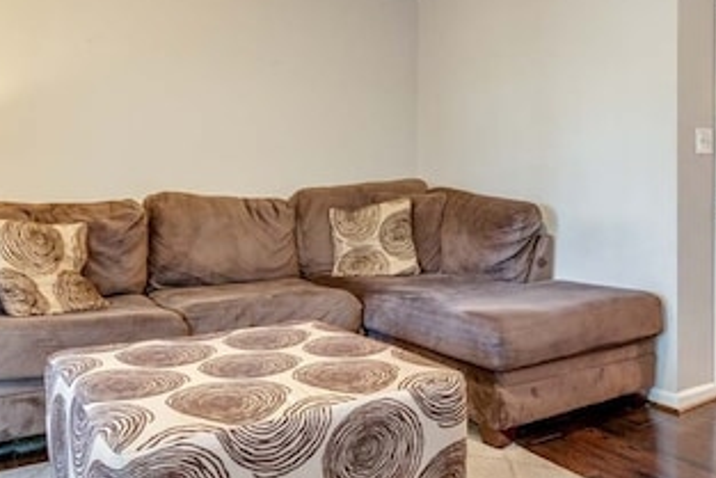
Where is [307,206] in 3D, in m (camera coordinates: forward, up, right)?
(4.34, 0.21, -0.29)

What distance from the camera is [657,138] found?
322cm

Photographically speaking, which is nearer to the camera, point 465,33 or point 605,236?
point 605,236

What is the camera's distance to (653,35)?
10.5 feet

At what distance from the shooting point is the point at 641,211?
3.35 metres

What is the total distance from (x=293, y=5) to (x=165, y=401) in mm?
3179

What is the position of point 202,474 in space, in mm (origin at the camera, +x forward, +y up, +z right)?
(1785, -554, -359)

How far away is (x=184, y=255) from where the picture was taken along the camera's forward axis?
385 centimetres

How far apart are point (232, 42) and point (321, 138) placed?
0.83m

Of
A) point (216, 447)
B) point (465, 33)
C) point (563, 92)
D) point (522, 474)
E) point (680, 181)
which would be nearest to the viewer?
point (216, 447)

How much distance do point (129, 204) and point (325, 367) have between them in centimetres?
201

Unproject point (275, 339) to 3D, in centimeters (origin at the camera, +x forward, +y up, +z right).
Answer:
(263, -35, -28)

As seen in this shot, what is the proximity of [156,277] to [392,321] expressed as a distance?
4.14ft

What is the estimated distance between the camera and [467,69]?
451cm

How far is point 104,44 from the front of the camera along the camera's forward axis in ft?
13.1

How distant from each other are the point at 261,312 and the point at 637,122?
2043 mm

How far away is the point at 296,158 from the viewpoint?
4616 millimetres

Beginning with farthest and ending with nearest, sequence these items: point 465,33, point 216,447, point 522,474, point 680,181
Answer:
point 465,33
point 680,181
point 522,474
point 216,447

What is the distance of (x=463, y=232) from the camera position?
413cm

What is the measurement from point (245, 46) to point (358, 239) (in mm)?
1392

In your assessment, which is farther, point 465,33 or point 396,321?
point 465,33

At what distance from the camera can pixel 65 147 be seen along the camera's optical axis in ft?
12.9

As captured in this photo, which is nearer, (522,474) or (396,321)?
(522,474)
